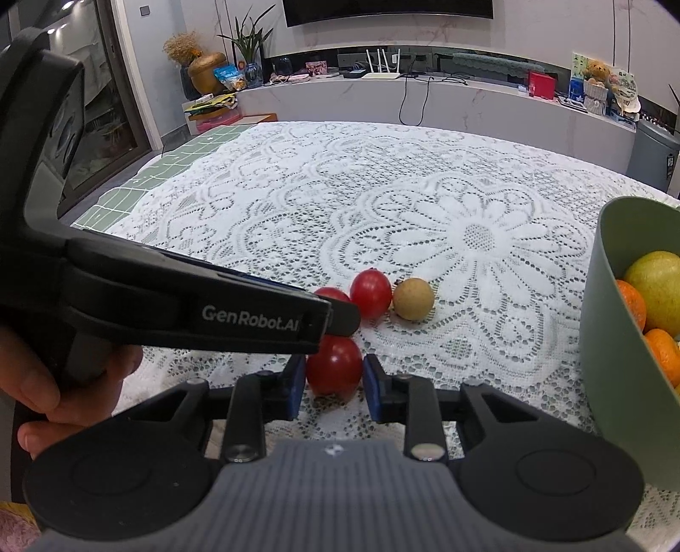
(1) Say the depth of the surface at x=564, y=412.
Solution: I'd say 13.5 centimetres.
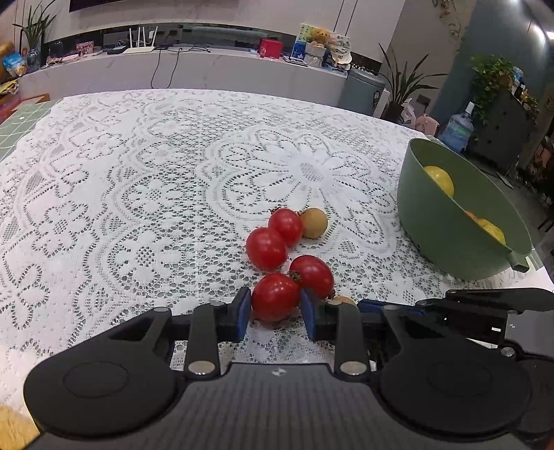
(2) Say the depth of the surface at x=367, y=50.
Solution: I'd say 157.8 centimetres.
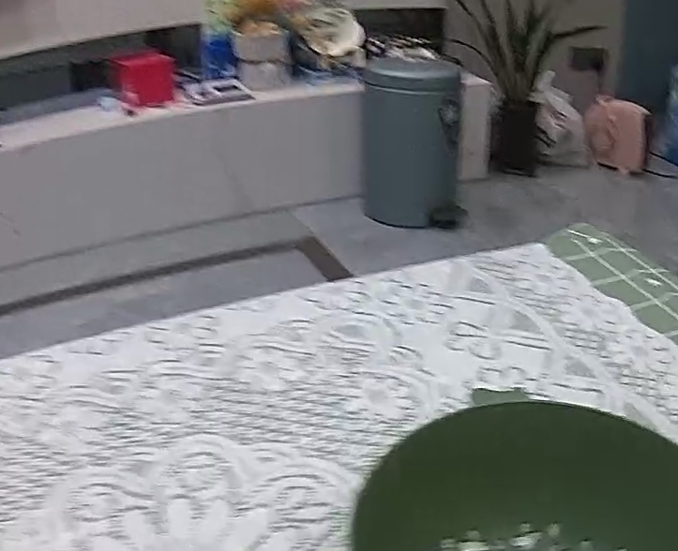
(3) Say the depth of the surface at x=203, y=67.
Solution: I'd say 186.3 centimetres.
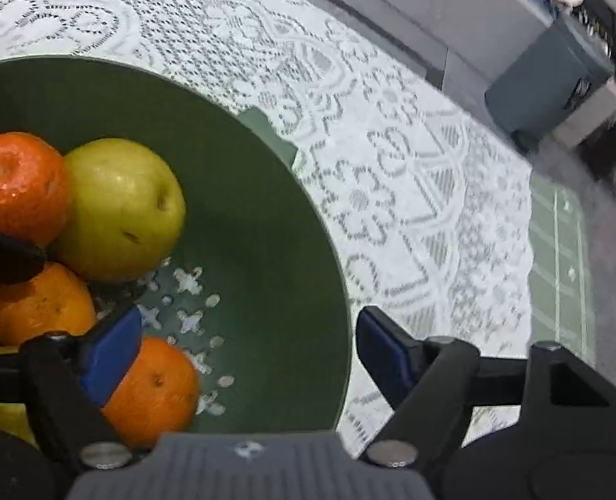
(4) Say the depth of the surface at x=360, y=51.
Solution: I'd say 43.8 centimetres.
